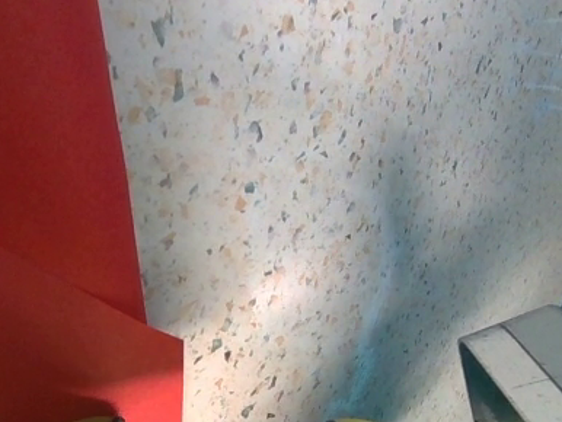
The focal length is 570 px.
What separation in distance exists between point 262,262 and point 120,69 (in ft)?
0.178

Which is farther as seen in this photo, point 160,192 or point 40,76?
point 160,192

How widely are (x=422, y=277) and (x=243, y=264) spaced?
0.351ft

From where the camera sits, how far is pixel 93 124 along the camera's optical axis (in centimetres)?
7.3

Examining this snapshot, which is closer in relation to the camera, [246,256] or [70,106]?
[70,106]

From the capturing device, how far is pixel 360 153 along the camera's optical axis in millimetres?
139

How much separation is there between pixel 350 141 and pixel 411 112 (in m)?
0.031

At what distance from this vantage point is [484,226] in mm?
247

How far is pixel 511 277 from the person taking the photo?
0.325 metres

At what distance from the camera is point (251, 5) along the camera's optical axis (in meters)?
0.094

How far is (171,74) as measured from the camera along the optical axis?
0.273 feet

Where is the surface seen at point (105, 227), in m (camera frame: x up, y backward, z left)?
(-0.002, -0.079, 0.025)

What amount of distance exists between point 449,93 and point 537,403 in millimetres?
94

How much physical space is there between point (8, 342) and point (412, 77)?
0.118 meters

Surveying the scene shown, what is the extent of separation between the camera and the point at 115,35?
73 millimetres

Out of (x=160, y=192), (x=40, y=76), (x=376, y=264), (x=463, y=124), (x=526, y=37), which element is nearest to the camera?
(x=40, y=76)

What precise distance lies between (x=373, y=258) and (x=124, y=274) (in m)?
0.092

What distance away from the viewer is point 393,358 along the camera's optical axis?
20.2 centimetres

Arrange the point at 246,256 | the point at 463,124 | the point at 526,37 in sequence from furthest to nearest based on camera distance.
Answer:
the point at 526,37 → the point at 463,124 → the point at 246,256

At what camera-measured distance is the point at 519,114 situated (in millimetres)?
242

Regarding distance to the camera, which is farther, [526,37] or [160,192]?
[526,37]

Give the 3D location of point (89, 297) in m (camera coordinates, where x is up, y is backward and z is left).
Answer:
(-0.012, -0.079, 0.028)

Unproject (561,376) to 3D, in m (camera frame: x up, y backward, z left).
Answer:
(-0.032, -0.114, -0.054)
